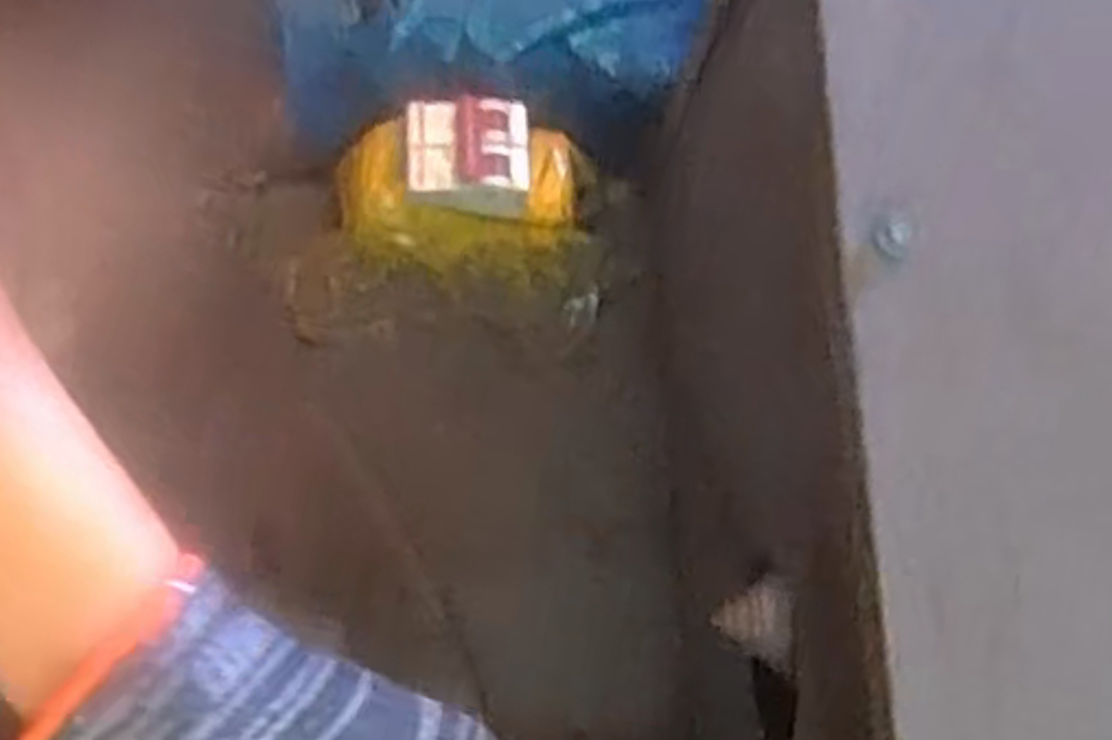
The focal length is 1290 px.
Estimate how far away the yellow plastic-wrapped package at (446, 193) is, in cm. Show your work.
Opposite edges: (336, 181), (585, 181)
Actual span: about 9.6 cm
Span in the image = 585 - 336 = 249 px
Depth = focal length * actual span / span in the image = 1290 * 9.6 / 249 = 49.7 cm
